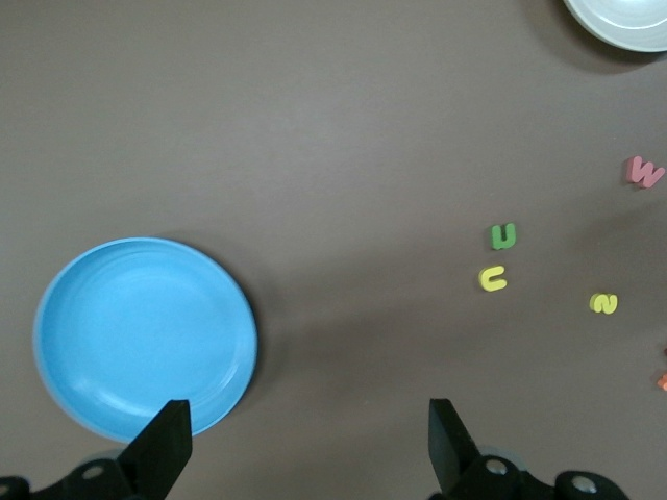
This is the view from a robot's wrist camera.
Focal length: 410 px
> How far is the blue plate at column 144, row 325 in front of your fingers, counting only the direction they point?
22.2 centimetres along the approach axis.
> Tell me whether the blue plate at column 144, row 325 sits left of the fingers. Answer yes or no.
Yes
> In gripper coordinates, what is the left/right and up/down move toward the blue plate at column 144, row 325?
Move the gripper 17.6 centimetres to the left and 2.6 centimetres down.
